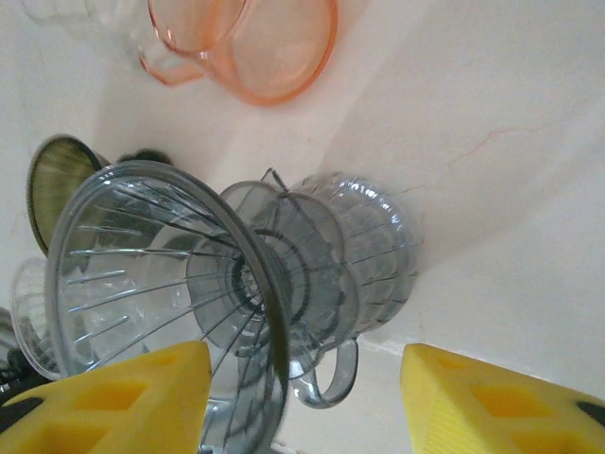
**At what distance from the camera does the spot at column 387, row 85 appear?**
Approximately 0.241 metres.

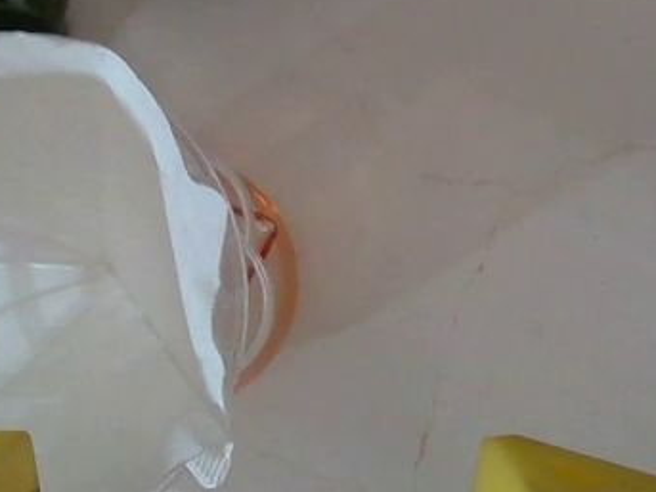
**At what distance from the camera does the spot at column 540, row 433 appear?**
Approximately 0.310 metres.

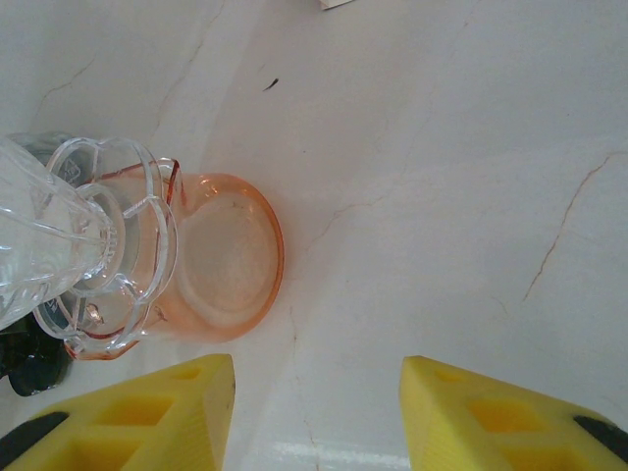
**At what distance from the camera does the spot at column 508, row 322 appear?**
Approximately 0.177 metres.

